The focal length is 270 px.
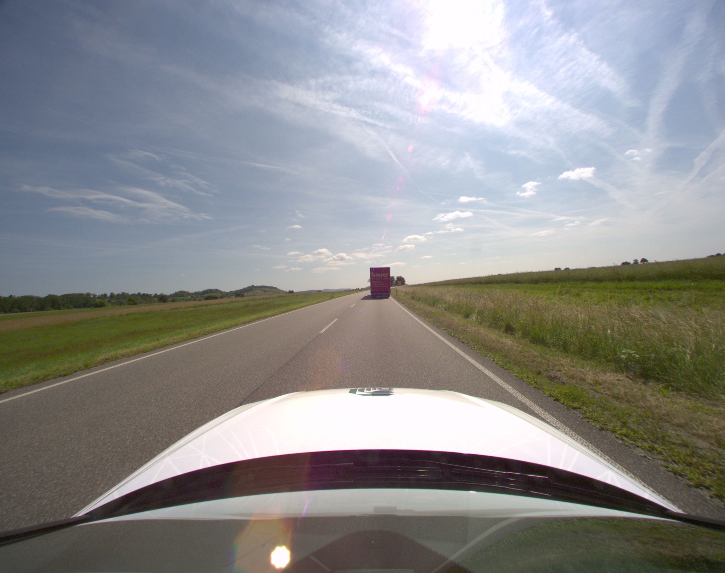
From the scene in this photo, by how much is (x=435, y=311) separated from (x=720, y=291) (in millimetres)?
10135

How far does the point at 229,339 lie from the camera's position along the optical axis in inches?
347

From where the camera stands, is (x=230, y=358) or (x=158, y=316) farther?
(x=158, y=316)

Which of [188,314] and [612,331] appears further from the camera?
[188,314]

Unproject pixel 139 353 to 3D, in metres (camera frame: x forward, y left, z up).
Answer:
(7.36, 6.19, -1.83)

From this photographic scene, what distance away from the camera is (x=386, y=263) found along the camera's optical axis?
33.8m

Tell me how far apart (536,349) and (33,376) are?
10.5 m

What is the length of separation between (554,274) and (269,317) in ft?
70.0

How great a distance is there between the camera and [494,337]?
7579mm

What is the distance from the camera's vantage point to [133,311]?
4856 centimetres

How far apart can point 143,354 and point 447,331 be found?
8.93m

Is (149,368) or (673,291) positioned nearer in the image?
(149,368)

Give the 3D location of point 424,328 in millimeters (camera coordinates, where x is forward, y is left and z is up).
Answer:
(9849, -2056, -1560)

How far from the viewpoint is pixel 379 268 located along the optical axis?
110 ft

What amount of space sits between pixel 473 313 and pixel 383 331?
5.48 meters

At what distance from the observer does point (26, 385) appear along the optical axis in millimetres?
4982

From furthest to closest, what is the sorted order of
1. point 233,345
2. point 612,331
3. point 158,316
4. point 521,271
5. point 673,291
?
1. point 158,316
2. point 521,271
3. point 673,291
4. point 233,345
5. point 612,331

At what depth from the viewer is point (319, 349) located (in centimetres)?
677

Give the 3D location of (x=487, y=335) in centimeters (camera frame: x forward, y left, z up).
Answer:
(775, -341, -143)

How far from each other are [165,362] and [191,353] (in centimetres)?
80

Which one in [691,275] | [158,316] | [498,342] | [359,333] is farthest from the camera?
[158,316]

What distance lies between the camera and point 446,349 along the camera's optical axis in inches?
259

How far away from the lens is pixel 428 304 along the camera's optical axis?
22.1 m
